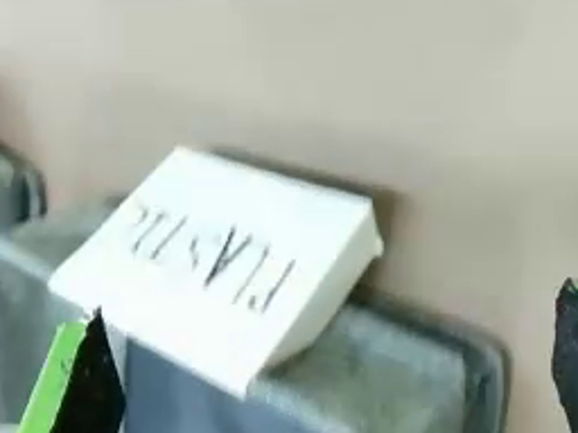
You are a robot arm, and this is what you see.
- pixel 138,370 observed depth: 0.490 metres
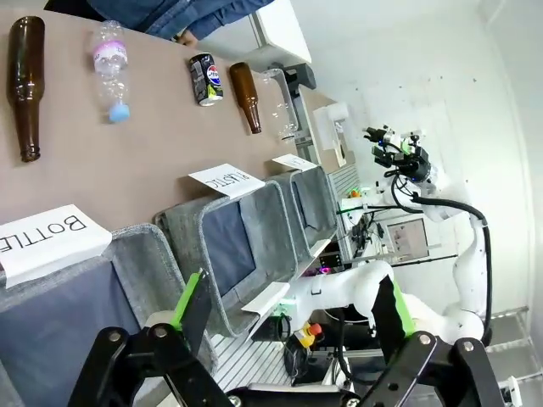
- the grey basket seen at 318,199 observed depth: 0.957 metres
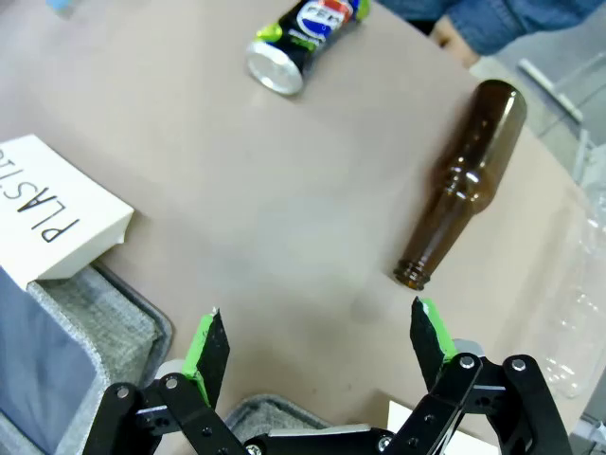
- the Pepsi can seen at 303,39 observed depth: 0.230 metres
